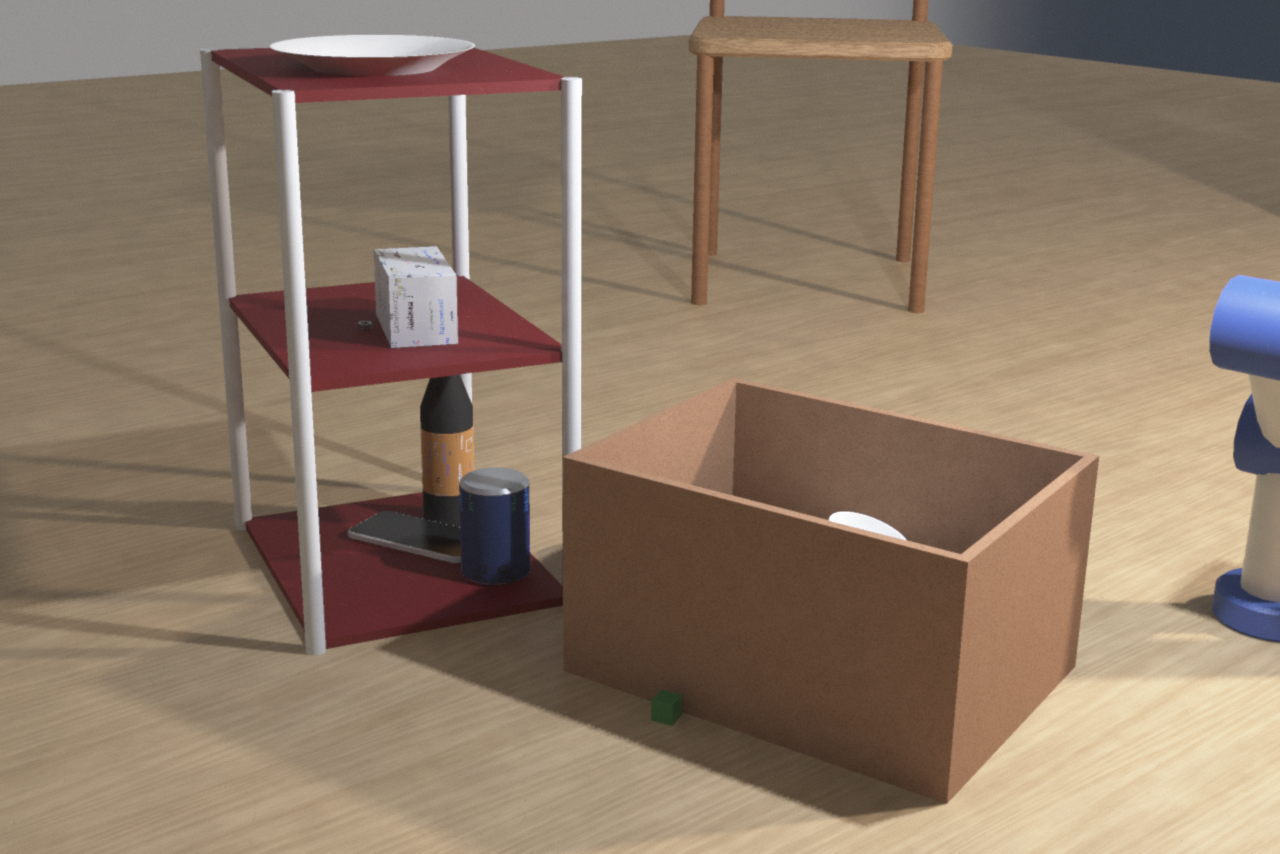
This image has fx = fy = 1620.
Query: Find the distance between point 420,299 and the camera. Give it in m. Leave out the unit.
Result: 1.60
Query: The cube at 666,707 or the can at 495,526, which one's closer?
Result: cube
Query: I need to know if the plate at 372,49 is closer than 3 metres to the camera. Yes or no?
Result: Yes
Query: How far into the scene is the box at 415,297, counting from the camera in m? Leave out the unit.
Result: 1.60
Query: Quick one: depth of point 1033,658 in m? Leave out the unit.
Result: 1.47
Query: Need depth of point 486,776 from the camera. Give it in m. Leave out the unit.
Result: 1.38
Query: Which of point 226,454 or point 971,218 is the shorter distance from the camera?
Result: point 226,454
